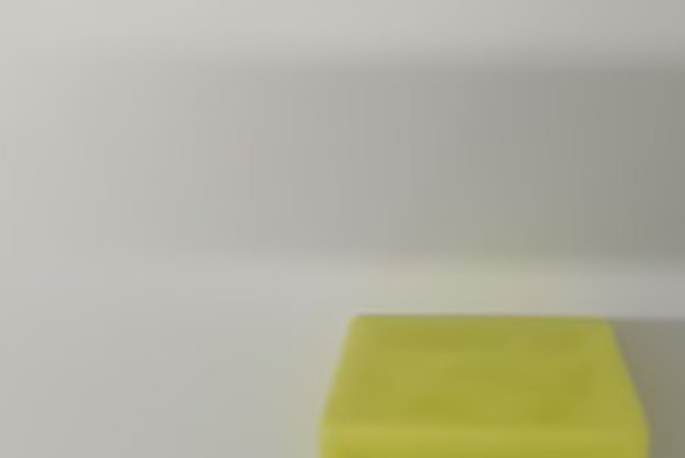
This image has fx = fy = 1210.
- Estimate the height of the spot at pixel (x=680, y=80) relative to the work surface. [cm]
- 0.0 centimeters
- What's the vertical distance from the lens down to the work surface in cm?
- 23.0 centimeters
